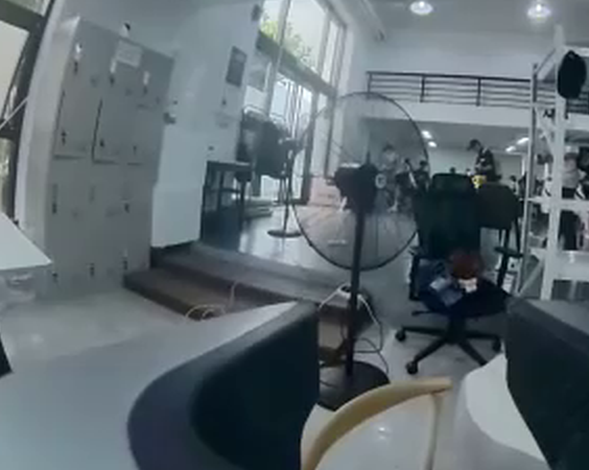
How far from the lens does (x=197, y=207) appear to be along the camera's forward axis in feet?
11.458

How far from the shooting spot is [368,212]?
1.501 meters

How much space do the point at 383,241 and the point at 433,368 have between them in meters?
0.932

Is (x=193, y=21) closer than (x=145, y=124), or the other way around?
(x=145, y=124)

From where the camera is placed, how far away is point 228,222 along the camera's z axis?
161.80 inches

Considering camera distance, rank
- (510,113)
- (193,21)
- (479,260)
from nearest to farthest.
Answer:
(479,260) → (193,21) → (510,113)

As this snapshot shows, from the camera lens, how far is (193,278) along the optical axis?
9.849 feet

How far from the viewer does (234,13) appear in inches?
149.47

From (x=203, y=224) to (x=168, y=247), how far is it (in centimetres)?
74.4

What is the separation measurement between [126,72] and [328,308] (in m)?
2.408

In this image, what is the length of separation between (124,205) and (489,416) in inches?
113.94

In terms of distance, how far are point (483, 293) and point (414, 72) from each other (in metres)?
7.290

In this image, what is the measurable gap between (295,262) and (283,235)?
1.096 meters

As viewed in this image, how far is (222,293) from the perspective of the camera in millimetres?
2763

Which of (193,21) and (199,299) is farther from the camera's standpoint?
(193,21)

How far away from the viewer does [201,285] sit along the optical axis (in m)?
2.908

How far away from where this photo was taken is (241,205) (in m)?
4.258

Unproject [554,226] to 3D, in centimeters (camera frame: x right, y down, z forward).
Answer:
(130.6, 3.3, 129.9)

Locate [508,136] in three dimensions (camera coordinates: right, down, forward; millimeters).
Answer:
(5430, -2372, 6673)

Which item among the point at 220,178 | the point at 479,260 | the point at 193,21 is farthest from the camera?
the point at 220,178

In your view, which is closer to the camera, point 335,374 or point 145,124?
point 335,374

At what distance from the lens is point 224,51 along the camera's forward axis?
12.728ft

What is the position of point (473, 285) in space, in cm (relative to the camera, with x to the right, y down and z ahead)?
(101.6, 34.8, 172.6)
